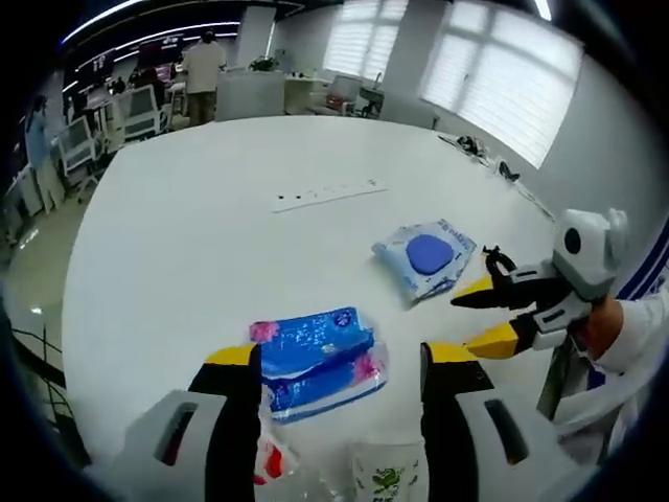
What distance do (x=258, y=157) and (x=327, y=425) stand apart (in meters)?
0.549

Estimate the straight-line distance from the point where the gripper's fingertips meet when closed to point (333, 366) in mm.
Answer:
107

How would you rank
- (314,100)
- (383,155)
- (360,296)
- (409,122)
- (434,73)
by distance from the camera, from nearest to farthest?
(360,296) < (383,155) < (409,122) < (434,73) < (314,100)

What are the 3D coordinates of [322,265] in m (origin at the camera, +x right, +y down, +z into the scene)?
(-0.026, 0.023, 0.311)

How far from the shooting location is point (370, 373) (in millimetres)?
212

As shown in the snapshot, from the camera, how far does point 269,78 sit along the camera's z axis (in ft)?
3.539

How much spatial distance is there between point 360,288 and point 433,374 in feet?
0.741

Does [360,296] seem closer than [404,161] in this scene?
Yes

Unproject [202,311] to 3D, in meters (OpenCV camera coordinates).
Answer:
(-0.167, 0.074, 0.220)

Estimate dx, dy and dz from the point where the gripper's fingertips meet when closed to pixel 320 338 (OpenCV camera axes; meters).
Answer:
(-0.020, 0.047, 0.104)

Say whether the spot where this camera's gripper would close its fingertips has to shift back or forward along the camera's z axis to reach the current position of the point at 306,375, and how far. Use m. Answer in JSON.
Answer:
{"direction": "forward", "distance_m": 0.064}

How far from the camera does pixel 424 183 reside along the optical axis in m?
0.594

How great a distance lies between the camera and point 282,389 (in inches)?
7.00

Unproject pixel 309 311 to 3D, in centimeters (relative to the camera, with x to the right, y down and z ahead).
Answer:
(-3.8, 7.5, 25.9)

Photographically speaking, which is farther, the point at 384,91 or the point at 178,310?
the point at 384,91

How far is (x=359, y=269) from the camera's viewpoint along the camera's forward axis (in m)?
0.322

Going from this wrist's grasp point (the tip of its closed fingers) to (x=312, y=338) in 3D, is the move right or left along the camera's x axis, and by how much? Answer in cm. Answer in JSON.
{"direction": "left", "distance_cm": 2.9}

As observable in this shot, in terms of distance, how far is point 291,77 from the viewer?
2408 millimetres

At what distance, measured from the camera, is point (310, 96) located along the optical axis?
2.409 metres

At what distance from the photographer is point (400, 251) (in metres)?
0.348

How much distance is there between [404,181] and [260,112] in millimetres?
1183

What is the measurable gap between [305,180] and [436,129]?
2.482 metres

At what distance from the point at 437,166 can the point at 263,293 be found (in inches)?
30.44

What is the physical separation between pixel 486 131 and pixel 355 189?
225.8cm

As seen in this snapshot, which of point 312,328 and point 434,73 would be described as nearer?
point 312,328

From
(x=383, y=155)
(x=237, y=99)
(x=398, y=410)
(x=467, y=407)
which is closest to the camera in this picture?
(x=467, y=407)

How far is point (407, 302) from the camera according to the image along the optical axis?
29.8 cm
